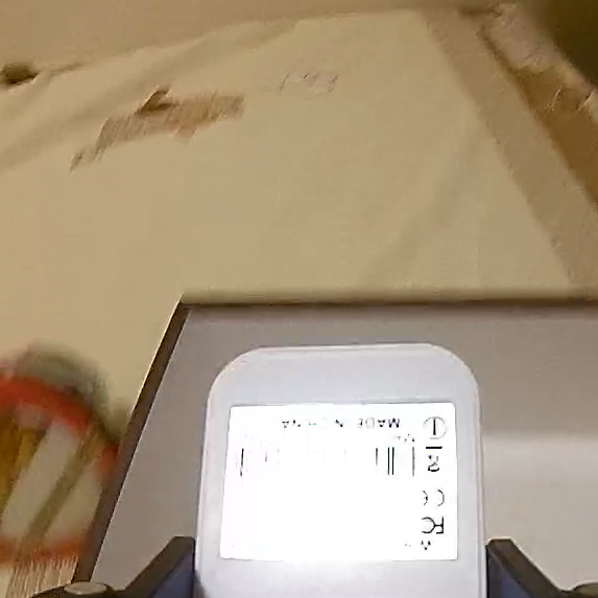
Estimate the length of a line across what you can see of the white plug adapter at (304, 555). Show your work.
True span ~ 5.2 cm
Edge pixels: (196, 557), (482, 553)
Span in pixels = sqrt((482 - 196)**2 + (557 - 553)**2) = 286 px
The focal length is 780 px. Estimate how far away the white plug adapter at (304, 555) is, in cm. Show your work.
Distance = focal length * true span / span in pixels = 780 * 5.2 / 286 = 14.2 cm
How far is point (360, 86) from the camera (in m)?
0.813
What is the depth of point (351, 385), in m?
0.152
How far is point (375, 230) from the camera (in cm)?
63.6
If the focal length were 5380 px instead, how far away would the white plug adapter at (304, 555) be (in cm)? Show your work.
Distance = focal length * true span / span in pixels = 5380 * 5.2 / 286 = 97.8 cm
